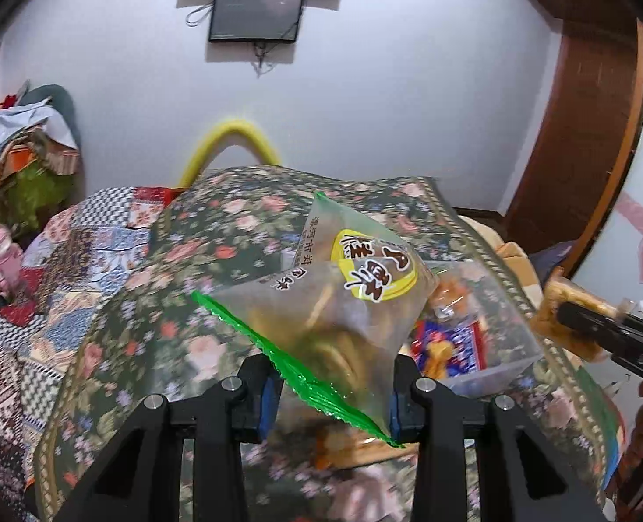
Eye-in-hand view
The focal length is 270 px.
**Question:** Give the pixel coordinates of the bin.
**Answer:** (501, 339)

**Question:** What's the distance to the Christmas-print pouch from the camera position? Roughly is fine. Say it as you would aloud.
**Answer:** no Christmas-print pouch visible

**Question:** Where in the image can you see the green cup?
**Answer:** green cup not found

